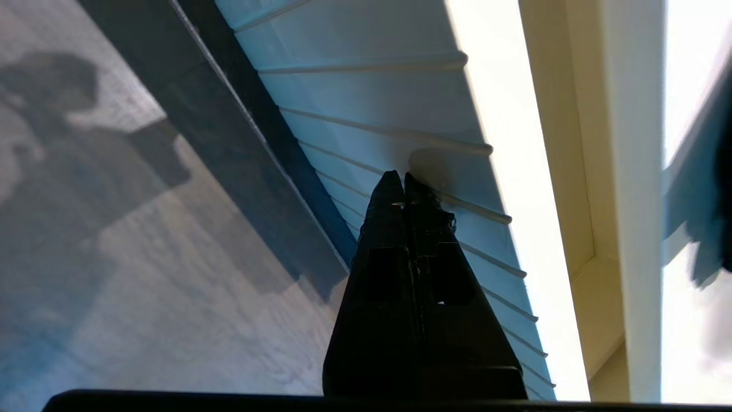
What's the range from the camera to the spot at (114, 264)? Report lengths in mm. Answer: 428 millimeters, roughly.
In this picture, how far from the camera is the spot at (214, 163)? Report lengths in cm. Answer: That's 45.7 centimeters.
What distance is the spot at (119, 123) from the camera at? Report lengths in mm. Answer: Roughly 395 millimeters.
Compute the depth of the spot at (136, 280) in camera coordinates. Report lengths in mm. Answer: 445 millimeters or so.
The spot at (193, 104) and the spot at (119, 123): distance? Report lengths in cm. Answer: approx 7.9 centimeters
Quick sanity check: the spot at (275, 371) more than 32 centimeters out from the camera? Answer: yes
